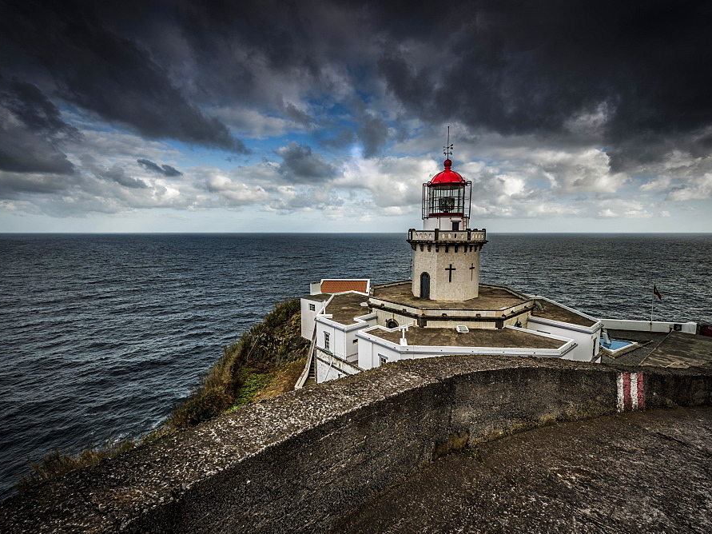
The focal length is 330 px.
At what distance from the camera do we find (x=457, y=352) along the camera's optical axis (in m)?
15.2

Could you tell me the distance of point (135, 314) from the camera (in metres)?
42.6

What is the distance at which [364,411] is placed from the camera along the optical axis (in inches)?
168

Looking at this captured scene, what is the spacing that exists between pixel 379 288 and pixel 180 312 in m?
31.9

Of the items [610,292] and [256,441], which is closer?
[256,441]

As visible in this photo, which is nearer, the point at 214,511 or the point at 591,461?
the point at 214,511

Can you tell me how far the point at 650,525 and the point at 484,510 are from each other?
2109 millimetres

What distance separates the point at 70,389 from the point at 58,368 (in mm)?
4907

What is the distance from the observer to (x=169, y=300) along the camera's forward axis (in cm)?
5012

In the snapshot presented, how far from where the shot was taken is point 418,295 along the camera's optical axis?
71.1 ft

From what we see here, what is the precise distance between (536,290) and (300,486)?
196ft

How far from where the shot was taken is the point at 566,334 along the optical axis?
1831cm

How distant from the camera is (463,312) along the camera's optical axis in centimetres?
1833

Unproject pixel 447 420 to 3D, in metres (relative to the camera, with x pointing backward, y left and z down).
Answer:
(-5.25, -1.48, 2.47)

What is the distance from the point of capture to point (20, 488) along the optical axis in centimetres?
1296

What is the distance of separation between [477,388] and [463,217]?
16.6 m

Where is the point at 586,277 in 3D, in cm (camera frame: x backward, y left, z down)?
(-6812, -4834, 237)

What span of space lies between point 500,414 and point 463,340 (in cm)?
1107

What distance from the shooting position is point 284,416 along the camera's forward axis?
4.05 m

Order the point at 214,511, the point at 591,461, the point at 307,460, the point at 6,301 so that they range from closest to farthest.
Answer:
the point at 214,511 → the point at 307,460 → the point at 591,461 → the point at 6,301

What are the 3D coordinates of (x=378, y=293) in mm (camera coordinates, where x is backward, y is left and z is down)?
(-23251, -1616, 1929)

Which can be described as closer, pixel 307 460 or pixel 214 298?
pixel 307 460

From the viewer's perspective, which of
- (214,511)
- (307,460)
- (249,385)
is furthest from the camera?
(249,385)
